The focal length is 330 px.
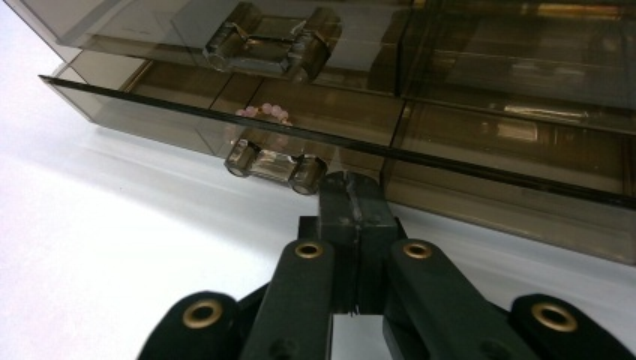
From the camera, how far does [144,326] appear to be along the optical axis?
0.110m

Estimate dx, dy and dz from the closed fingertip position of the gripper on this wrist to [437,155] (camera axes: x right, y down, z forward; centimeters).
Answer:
(3.7, -1.6, 1.2)

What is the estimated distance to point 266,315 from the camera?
5.2 centimetres

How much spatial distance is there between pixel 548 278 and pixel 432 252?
0.181ft

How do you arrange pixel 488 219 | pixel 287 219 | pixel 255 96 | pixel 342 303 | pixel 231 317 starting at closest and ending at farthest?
pixel 231 317, pixel 342 303, pixel 488 219, pixel 287 219, pixel 255 96

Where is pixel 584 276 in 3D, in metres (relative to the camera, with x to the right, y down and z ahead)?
(0.079, 0.029, 0.096)

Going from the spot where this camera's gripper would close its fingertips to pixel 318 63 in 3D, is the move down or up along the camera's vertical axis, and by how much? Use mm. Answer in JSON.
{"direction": "up", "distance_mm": 37}

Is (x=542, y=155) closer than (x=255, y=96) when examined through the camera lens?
Yes

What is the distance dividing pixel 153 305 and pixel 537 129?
0.501ft

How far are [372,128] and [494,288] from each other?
0.239 ft

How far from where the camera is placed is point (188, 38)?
0.344 feet

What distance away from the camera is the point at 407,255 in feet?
0.224

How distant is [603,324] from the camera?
8.9 centimetres

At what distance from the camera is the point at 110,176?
14.8cm

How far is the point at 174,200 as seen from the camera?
0.444 feet

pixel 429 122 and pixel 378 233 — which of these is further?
pixel 429 122

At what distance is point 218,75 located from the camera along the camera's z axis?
166 mm

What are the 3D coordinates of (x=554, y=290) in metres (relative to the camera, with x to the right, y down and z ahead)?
(0.070, 0.033, 0.095)

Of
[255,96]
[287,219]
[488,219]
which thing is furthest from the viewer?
[255,96]

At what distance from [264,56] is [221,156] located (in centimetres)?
6.4

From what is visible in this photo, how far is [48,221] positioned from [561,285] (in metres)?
0.195

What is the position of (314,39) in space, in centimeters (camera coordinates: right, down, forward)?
(-0.1, -3.6, 8.3)

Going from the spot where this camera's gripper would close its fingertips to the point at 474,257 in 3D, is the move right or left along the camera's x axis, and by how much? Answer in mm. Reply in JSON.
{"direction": "right", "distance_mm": 42}

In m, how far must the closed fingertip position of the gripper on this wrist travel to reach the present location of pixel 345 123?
0.041

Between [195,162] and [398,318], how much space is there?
0.359 feet

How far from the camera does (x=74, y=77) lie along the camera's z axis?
5.34 inches

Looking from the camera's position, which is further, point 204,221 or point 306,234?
point 204,221
